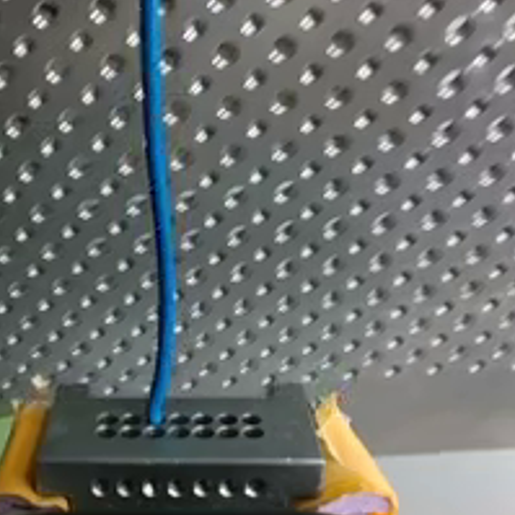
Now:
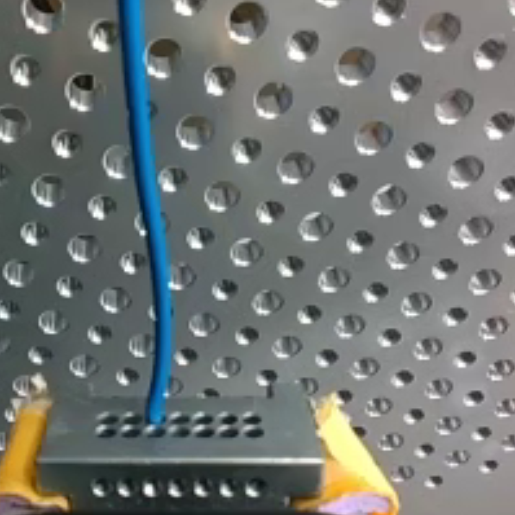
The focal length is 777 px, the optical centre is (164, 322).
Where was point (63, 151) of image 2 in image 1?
[24, 48]
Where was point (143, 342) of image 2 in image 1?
[44, 210]
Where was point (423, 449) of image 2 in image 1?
[226, 354]
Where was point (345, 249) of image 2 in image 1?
[200, 179]
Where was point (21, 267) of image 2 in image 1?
out of view
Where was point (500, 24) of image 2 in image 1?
[325, 52]
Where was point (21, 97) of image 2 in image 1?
[6, 1]
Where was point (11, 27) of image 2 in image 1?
out of view
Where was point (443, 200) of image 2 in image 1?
[270, 163]
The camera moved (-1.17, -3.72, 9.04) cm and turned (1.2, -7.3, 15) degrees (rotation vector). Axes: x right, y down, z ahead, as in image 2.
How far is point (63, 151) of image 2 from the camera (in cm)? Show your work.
Match in image 1: (24, 48)
Lens distortion: small
Corrected for the turn = (24, 48) rotated by (-1.2, 7.3, -15) degrees = (62, 103)
Shift in y = 103 - 151 = -48 px
Pixels from centre = 103 - 322 = -219 px
Depth = (focal length * move down - pixels from centre * move ahead) / shift = (777 * (-3.72) - (-219) * 9.04) / (-48) = (-2890.44 - (-1979.76)) / (-48) = -910.68 / (-48) = 19.0 cm
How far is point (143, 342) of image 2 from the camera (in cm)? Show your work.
Match in image 1: (44, 210)
Lens distortion: small
Corrected for the turn = (44, 210) rotated by (-1.2, 7.3, -15) degrees = (121, 249)
Shift in y = 249 - 342 = -93 px
Pixels from centre = 249 - 322 = -73 px
Depth = (focal length * move down - pixels from centre * move ahead) / shift = (777 * (-3.72) - (-73) * 9.04) / (-93) = (-2890.44 - (-659.92)) / (-93) = -2230.52 / (-93) = 24.0 cm
